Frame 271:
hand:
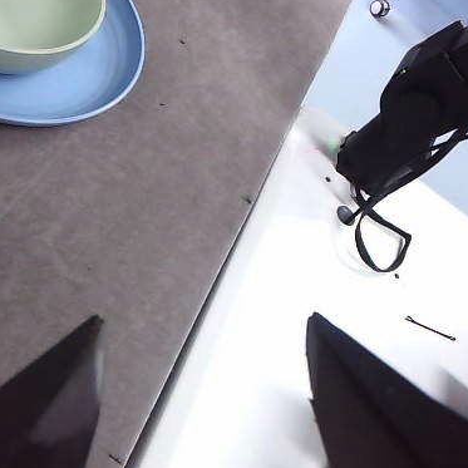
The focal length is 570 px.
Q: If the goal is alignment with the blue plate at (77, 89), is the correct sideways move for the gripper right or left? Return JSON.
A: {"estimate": "left"}
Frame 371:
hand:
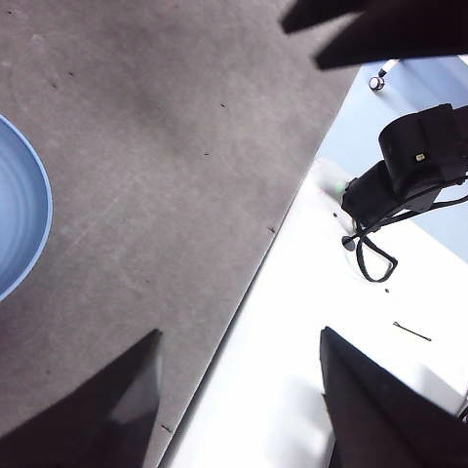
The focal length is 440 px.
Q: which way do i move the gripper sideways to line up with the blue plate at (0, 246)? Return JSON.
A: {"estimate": "left"}
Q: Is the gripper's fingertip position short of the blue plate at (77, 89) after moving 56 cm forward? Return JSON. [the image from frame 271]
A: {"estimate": false}
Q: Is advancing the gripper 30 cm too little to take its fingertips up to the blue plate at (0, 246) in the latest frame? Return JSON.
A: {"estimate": false}
